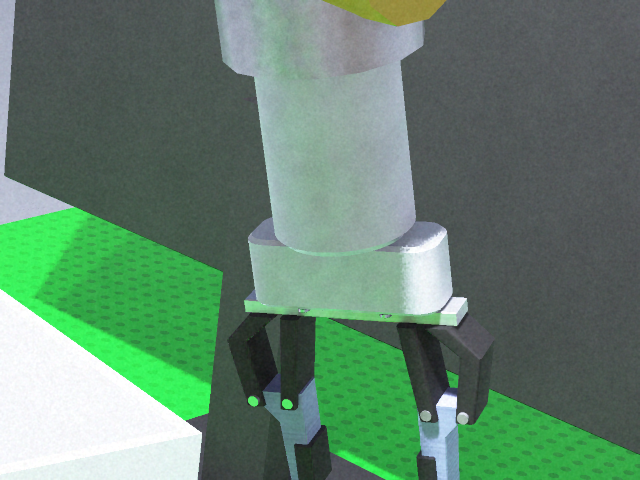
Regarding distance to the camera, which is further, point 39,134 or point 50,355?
point 39,134

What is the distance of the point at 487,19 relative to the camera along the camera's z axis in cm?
109.3

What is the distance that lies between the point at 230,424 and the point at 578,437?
328 millimetres

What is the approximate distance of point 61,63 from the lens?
1.353 m

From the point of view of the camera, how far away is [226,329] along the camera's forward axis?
124.4cm

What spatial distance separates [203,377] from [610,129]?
53.0cm

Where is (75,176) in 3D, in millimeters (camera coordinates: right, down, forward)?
(-175, -45, 1363)

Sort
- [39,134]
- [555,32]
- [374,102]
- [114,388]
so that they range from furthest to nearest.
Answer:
[39,134] → [555,32] → [114,388] → [374,102]

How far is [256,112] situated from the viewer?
1.193m

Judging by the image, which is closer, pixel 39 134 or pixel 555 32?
pixel 555 32

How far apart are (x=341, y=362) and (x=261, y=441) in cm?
31.3

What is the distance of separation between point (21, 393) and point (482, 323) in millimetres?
293

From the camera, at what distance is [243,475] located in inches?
49.46

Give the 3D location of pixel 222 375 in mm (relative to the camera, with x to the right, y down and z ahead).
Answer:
(-64, 89, 1254)

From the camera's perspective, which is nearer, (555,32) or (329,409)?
(555,32)

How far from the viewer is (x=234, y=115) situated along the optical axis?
1245mm

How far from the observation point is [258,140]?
1196mm

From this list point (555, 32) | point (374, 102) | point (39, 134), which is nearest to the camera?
point (374, 102)

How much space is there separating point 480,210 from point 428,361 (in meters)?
0.390

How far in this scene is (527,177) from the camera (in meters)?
1.092

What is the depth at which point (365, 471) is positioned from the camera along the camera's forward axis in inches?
52.55

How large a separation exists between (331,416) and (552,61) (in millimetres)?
458

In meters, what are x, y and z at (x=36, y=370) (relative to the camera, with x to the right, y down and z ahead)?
(-0.144, 0.066, 0.968)
